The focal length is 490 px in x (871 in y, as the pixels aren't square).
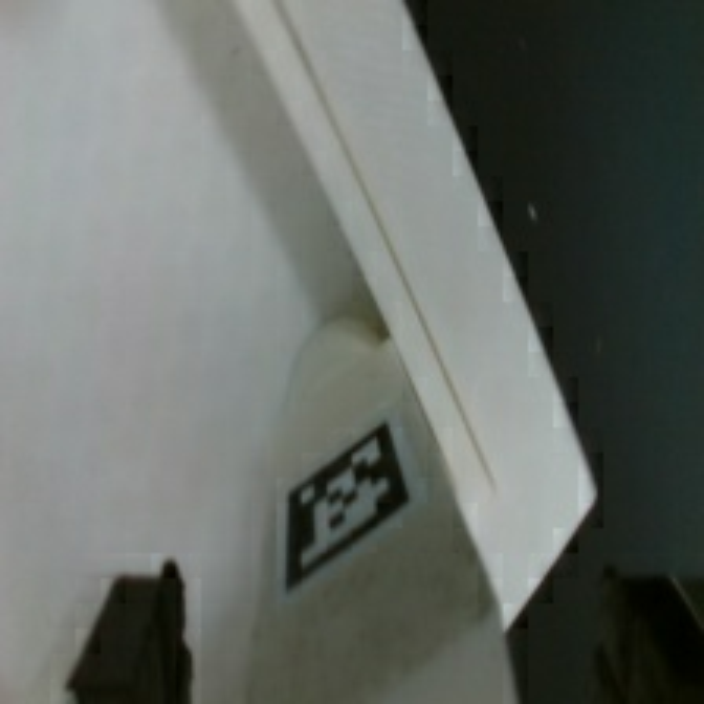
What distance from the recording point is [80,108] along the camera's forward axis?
126mm

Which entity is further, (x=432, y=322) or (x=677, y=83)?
(x=677, y=83)

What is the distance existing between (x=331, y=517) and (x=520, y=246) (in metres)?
0.088

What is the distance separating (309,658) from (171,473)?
88mm

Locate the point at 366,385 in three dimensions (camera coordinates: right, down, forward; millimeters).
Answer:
(2, 5, 108)

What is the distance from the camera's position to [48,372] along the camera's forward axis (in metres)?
0.134

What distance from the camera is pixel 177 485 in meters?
0.142

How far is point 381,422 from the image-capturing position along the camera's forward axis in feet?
0.315

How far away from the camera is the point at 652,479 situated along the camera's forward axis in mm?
163

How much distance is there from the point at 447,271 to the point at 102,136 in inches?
3.52

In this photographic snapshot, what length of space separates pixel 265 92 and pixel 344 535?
7.9 centimetres

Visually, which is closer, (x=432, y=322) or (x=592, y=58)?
(x=432, y=322)

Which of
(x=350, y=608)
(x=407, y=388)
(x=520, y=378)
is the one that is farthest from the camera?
(x=520, y=378)

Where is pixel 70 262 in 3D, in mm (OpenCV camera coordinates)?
(-75, -12, 131)

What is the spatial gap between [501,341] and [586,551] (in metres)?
0.070

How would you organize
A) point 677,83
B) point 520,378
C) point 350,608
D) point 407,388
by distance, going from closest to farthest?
point 350,608 < point 407,388 < point 520,378 < point 677,83

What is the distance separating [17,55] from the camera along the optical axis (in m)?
0.122

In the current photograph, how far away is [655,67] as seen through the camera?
0.476 ft

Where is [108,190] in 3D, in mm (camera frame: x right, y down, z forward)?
(-65, -23, 129)

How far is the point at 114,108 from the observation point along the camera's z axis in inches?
5.00

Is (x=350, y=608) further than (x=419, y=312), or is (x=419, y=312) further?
(x=419, y=312)

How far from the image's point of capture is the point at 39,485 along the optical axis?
0.137 m

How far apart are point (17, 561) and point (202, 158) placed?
0.083 metres
